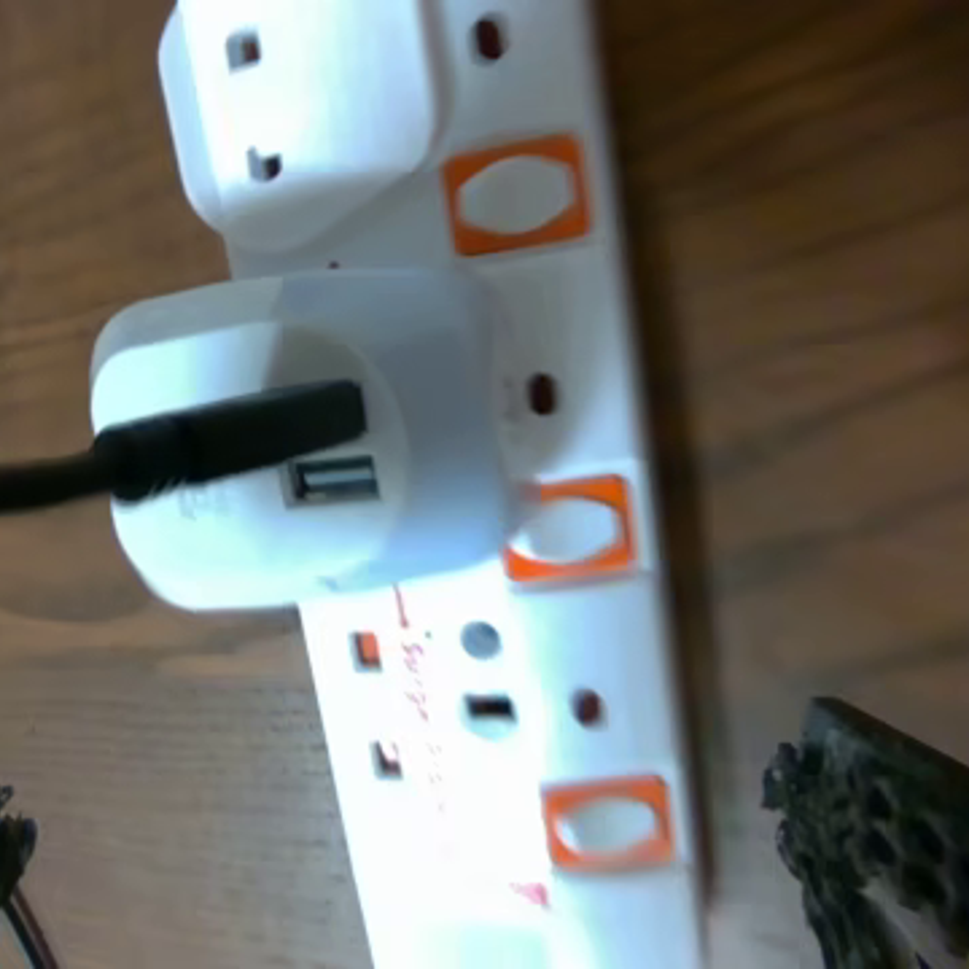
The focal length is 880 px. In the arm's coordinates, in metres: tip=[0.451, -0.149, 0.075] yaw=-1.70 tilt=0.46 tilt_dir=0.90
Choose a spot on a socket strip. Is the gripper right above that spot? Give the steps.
Socket strip: pixel (496, 676)
Spot straight below the gripper: (498, 625)
Gap right in the picture ≈ 0.000 m
Gap up in the picture ≈ -0.009 m
Picture right, in the arm's axes = (cos(yaw), sin(yaw)) = (cos(-1.70), sin(-1.70)) = (-0.129, -0.992)
Picture up, in the arm's axes = (-sin(yaw), cos(yaw)) = (0.992, -0.129)
Move = gap right × picture right + gap up × picture up = 0.000 × (-0.129, -0.992) + (-0.009) × (0.992, -0.129) = (-0.009, 0.001) m
New position = tip + move = (0.451, -0.149) + (-0.009, 0.001) = (0.442, -0.148) m
Length of the move = √((-0.009)² + 0.001²) = 0.009 m
Lined up (within 0.02 m)? 0.009 < 0.02, so yes
